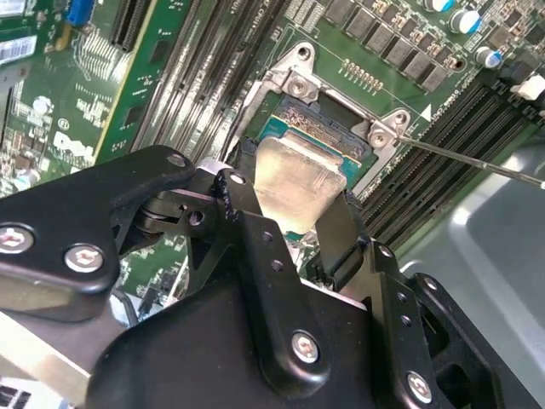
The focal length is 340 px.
Order the point at (136, 234) and the cpu at (298, 179) by distance to the camera: which is closest?
Answer:
point at (136, 234)
the point at (238, 135) vs the thin steel lever rod at (477, 162), which is further away
Answer:
point at (238, 135)
Quick one: the point at (352, 217) or the point at (292, 332), which is farther out from the camera?
Answer:
point at (352, 217)
Work out whether the point at (428, 137) or the point at (321, 150) is the more distant one.
Answer:
point at (428, 137)
What is the distance between the camera and the point at (265, 294)? (Unit: centimeters) Number only.
Answer:
6.9
Distance from the thin steel lever rod at (477, 162) to the cpu at (298, 179)? (Unit: centimeters) Number only.
Answer:
6.7
